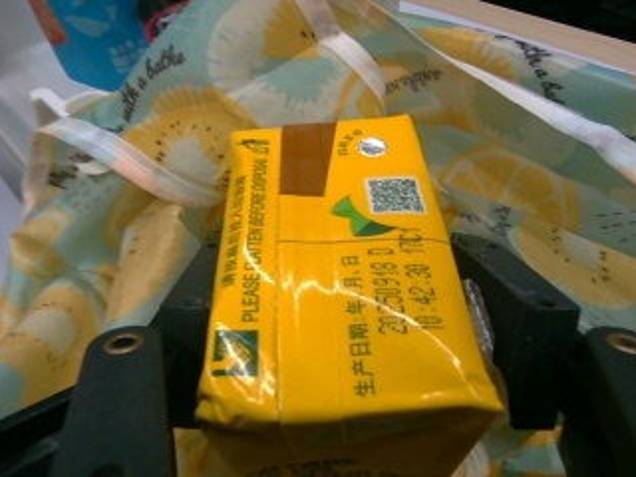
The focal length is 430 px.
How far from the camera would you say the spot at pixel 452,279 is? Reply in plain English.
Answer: The spot at pixel 452,279 is at a depth of 7.3cm.
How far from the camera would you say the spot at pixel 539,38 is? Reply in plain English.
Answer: The spot at pixel 539,38 is at a depth of 36.4cm.
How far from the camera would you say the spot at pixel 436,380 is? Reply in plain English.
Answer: The spot at pixel 436,380 is at a depth of 6.2cm.
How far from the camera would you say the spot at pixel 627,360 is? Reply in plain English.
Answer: The spot at pixel 627,360 is at a depth of 6.2cm.
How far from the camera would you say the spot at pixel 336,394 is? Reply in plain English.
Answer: The spot at pixel 336,394 is at a depth of 6.1cm.
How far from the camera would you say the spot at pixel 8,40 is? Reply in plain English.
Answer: The spot at pixel 8,40 is at a depth of 35.2cm.
